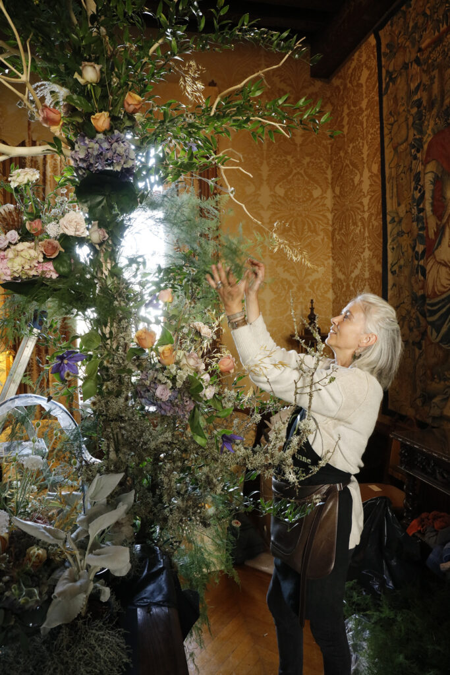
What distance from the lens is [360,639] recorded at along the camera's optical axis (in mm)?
2221

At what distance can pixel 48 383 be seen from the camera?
3680 mm

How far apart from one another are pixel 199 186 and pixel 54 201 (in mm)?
2999

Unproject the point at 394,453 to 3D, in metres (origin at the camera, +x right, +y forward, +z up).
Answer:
(1.15, 3.38, -0.79)

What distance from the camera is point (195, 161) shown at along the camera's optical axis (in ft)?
3.75

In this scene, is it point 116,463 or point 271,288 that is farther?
point 271,288

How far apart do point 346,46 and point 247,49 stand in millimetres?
851

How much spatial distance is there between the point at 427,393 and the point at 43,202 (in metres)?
2.54

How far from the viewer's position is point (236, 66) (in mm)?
4133

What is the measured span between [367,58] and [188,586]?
151 inches

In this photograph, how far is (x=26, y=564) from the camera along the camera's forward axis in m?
0.84

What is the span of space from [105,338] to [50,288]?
0.14 m

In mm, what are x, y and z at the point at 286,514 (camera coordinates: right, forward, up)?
(143, 1153, -412)

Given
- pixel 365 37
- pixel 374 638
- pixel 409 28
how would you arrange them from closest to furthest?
pixel 374 638 < pixel 409 28 < pixel 365 37

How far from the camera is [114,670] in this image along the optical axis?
2.50 feet

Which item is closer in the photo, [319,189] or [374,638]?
[374,638]

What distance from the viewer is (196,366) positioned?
37.0 inches

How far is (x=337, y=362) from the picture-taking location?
5.63 ft

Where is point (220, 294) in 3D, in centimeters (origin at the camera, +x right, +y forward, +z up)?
(-1, 117, 10)

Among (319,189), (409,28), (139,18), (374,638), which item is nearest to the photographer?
(139,18)

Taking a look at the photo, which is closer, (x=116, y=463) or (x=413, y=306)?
(x=116, y=463)

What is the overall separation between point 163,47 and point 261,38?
1.87m

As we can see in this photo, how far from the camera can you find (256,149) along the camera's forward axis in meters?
4.20
